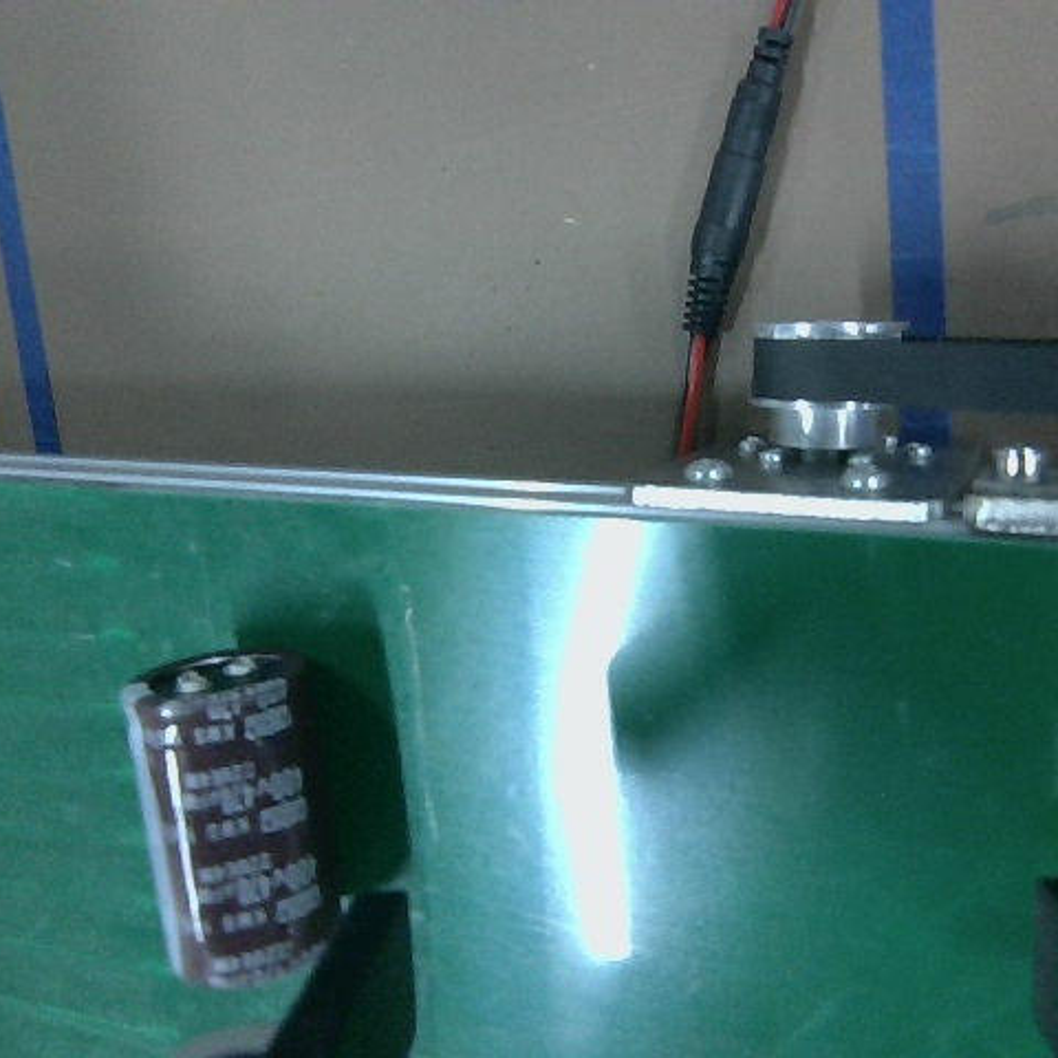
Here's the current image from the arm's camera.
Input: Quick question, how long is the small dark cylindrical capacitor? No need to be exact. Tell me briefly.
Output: 6 cm end to end.
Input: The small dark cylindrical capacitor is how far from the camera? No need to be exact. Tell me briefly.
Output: About 17 cm.
